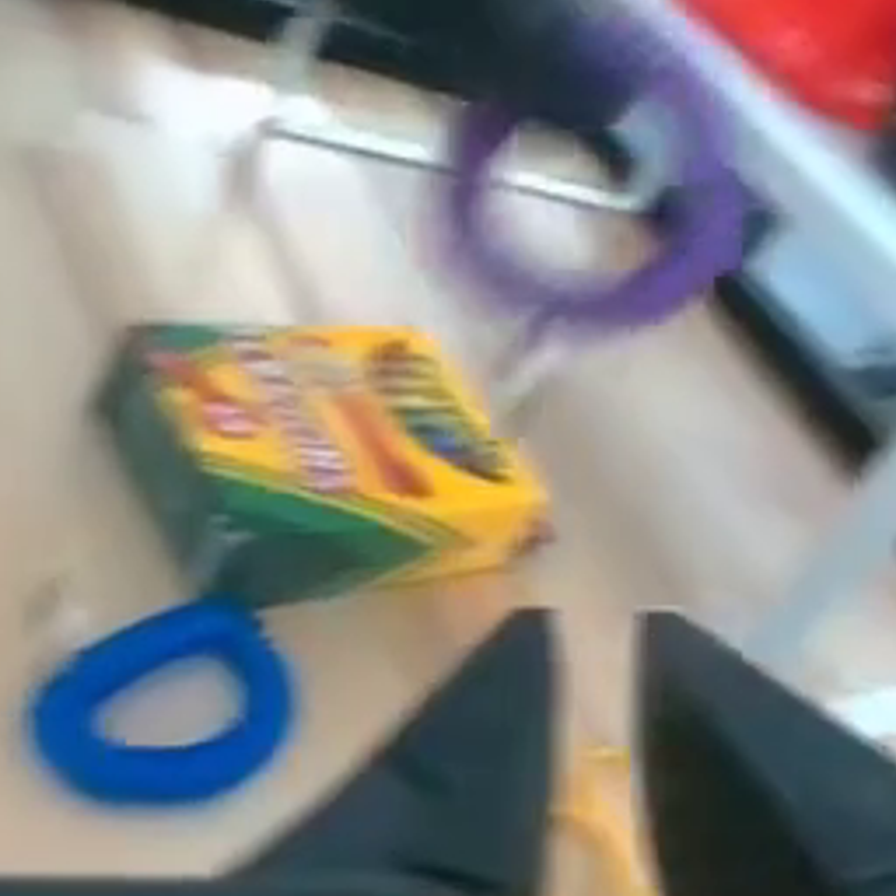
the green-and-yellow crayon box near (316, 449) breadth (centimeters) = 10.8
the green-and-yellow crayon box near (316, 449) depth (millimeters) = 274
